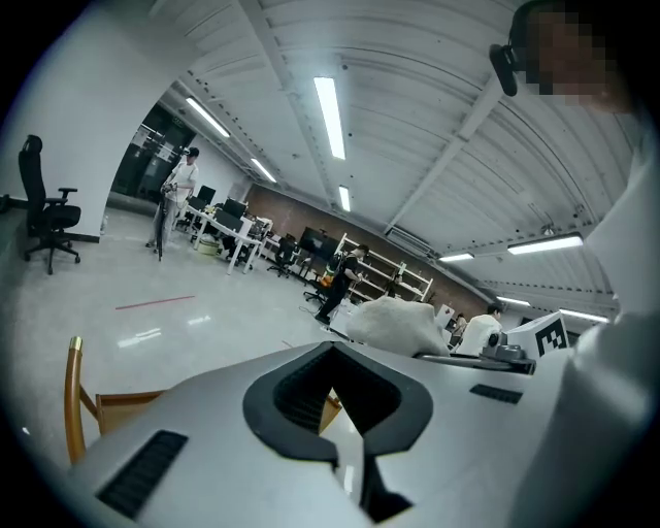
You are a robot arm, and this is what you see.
<question>How much further from the lens than the surface at (218, 240) is the surface at (283, 220)?</question>
<answer>~188cm</answer>
<question>Okay, the surface at (209, 176) versus the surface at (257, 300): which one's closer to the camera?</question>
<answer>The surface at (257, 300)</answer>
<question>Compared to the surface at (233, 202), how much farther from the lens is the surface at (439, 262)?</question>
<answer>~169cm</answer>
<question>400cm: is the surface at (187, 255) farther than that from the camera?</question>
<answer>No</answer>
<question>how far apart the surface at (439, 262) and the surface at (283, 220)</question>
<answer>~521cm</answer>
